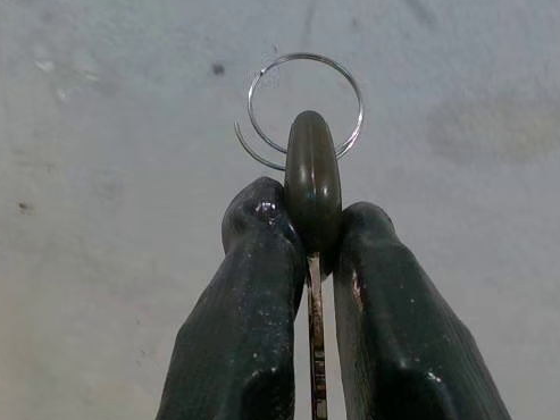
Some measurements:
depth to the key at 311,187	9.2 centimetres.
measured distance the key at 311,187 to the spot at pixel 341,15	21.0 centimetres.
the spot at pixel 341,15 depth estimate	26.9 centimetres.
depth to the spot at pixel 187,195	35.7 centimetres.
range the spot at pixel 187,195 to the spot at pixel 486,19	23.2 centimetres.
